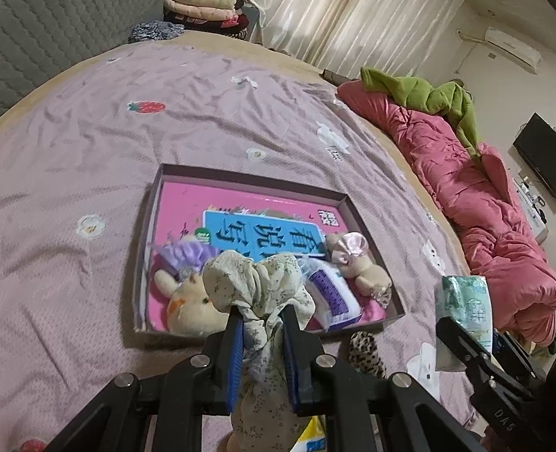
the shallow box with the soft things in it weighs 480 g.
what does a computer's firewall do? filters network traffic to block unwanted connections
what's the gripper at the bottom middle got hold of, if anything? a crumpled white patterned wrapper
The shallow box at pixel column 251, row 181 and the bed at pixel column 63, row 191: which is further from the camera? Reply in plain English. Of the shallow box at pixel column 251, row 181 and the bed at pixel column 63, row 191, the one farther from the camera is the shallow box.
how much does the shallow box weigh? the shallow box weighs 480 g.
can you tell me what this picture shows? it shows black robot grippers with crumpled wrappers over a grey patterned bed, where there's an open shallow box of colourful soft things and some pink and green cloth off to the side.
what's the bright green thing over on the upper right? it's a bunched-up piece of green cloth.
